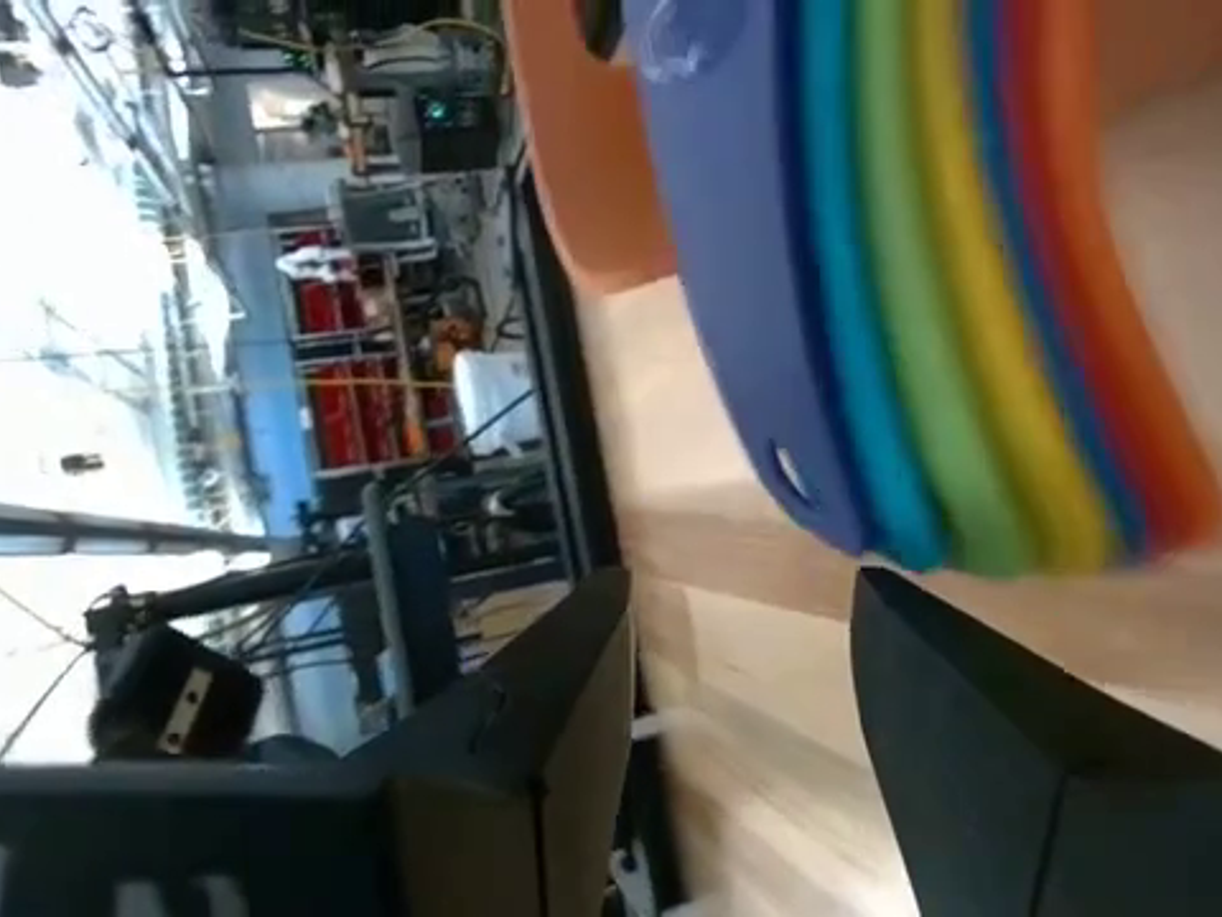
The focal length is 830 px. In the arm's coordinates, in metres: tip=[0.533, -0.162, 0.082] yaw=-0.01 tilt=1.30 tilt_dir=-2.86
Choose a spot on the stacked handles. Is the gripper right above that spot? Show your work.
Stacked handles: pixel (899, 520)
Where the gripper would land: (1207, 505)
Error right in the image: about 0.009 m, after correcting for the viewing angle (in raw pixels, the point is left of the landing spot)
Error up in the image: about 0.019 m
Image right, in the arm's axes = (cos(yaw), sin(yaw)) = (cos(-0.01), sin(-0.01)) = (1.000, -0.010)
Image up, in the arm's axes = (-sin(yaw), cos(yaw)) = (0.010, 1.000)
Move = error right * image right + error up * image up = 0.009 * (1.000, -0.010) + 0.019 * (0.010, 1.000) = (0.009, 0.019) m
Goal = tip + move = (0.533, -0.162) + (0.009, 0.019) = (0.542, -0.143) m
Distance to move = sqrt(0.009^2 + 0.019^2) = 0.021 m
Lined up (within 0.02 m)? 0.021 >= 0.02, so no
